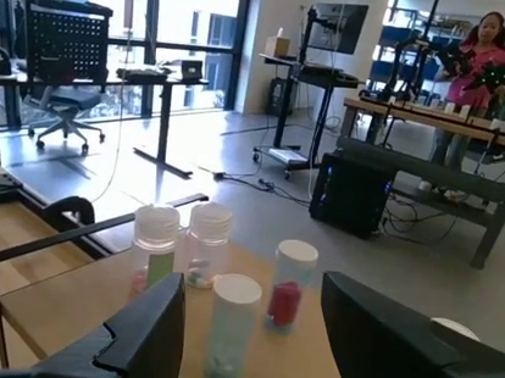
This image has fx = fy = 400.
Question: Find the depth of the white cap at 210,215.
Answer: 11.5 inches

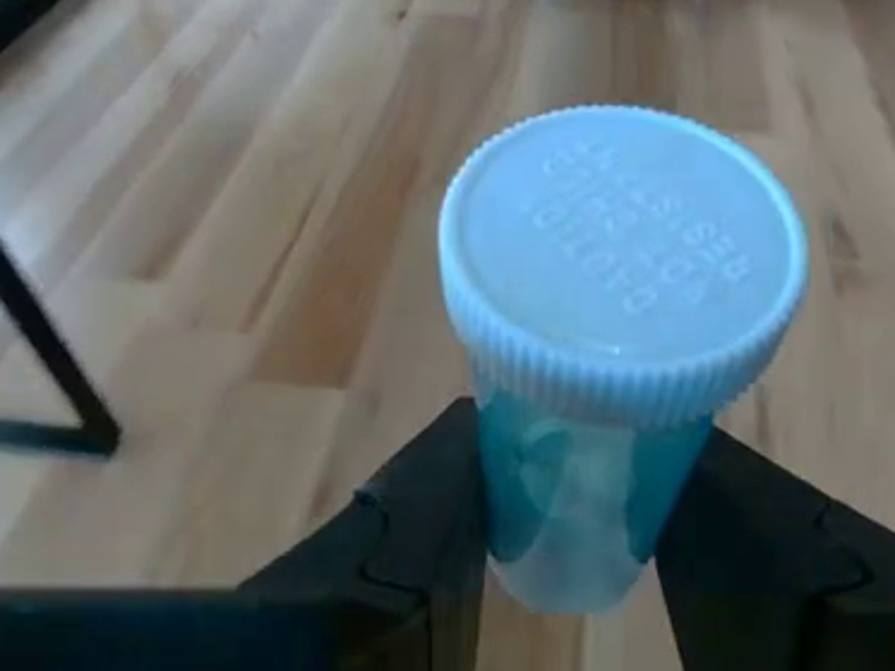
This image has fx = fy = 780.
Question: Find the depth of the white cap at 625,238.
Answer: 2.4 inches

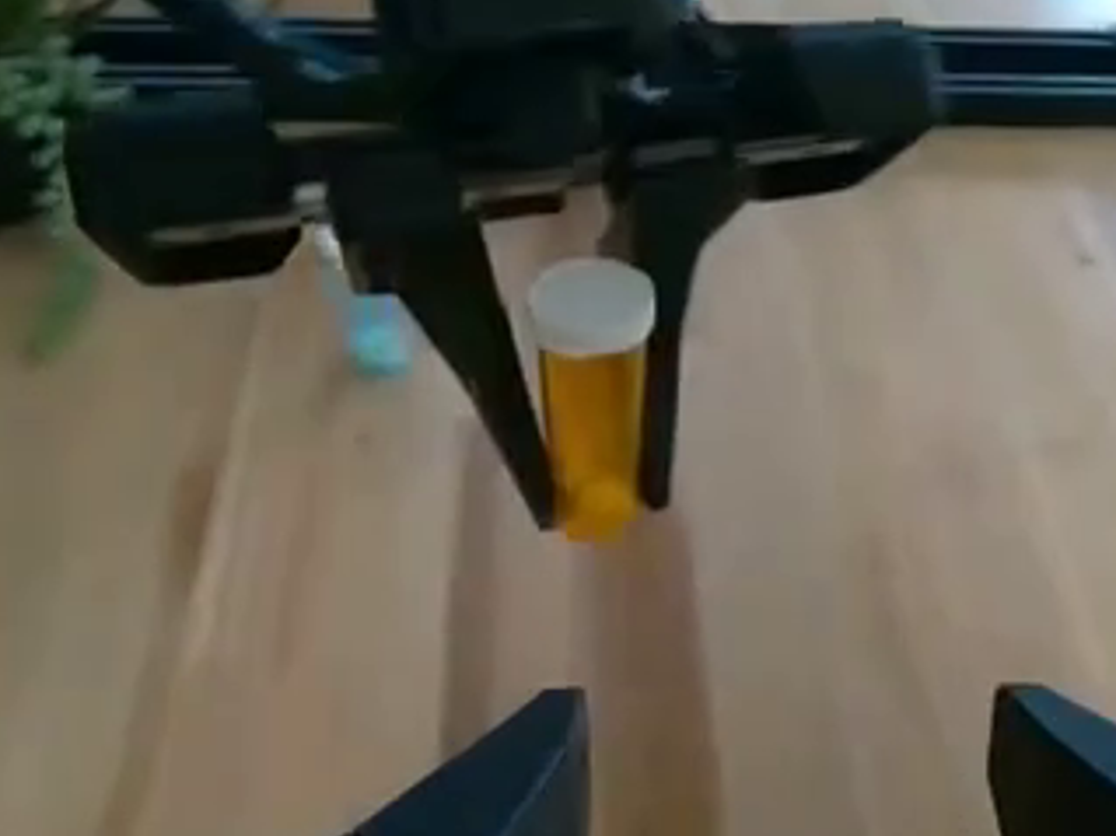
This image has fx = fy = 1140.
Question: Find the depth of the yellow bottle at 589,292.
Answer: 9.7 inches

